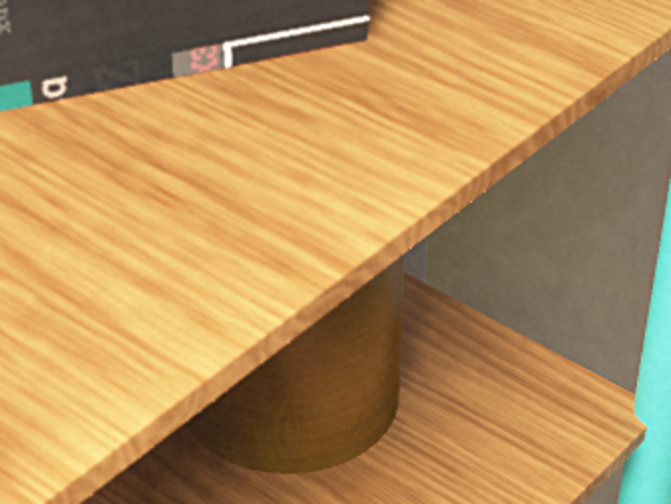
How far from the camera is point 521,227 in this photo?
1.12 metres

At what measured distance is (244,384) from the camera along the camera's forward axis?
0.49 metres

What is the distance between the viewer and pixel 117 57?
1.268 ft

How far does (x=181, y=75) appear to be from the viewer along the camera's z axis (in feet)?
1.30
